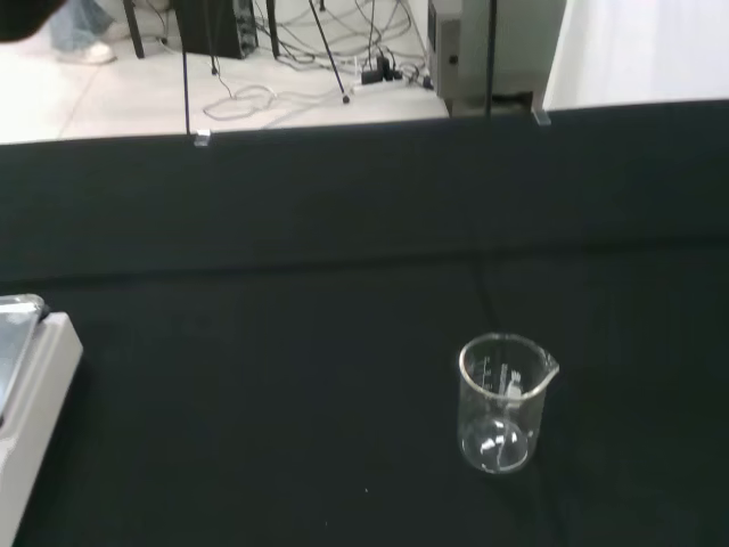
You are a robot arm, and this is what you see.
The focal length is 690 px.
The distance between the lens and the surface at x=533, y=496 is 21.5in.
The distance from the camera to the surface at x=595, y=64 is 61.0in.
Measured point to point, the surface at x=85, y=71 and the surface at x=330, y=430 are 114.6in apart.
